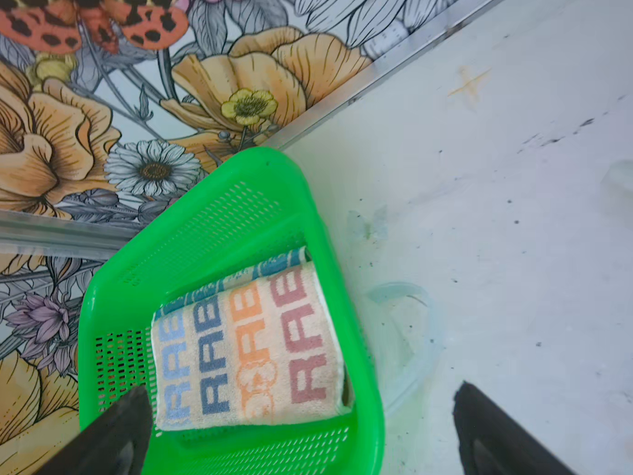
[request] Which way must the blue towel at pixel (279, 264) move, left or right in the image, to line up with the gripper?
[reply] Right
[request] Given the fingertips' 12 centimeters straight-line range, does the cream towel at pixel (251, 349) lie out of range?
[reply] Yes
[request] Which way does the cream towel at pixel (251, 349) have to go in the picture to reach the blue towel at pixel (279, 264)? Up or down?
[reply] Up
